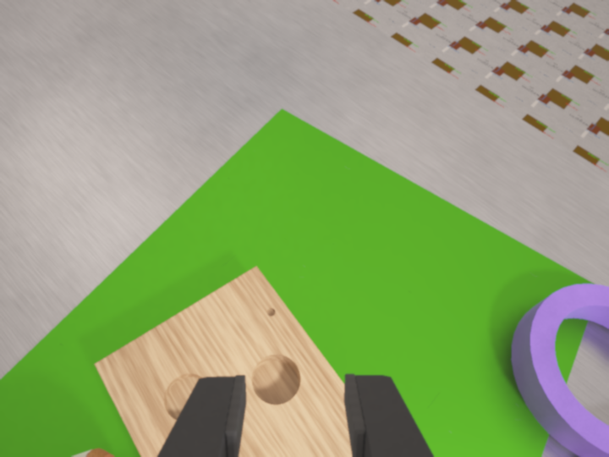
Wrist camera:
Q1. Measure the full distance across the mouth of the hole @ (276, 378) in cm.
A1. about 2.7 cm

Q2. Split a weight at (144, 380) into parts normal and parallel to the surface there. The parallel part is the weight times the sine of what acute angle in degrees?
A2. about 0 deg

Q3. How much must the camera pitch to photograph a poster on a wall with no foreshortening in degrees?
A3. about 59 deg

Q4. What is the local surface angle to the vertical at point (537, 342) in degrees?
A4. about 90 deg

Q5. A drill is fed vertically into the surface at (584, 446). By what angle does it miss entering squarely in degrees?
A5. about 90 deg

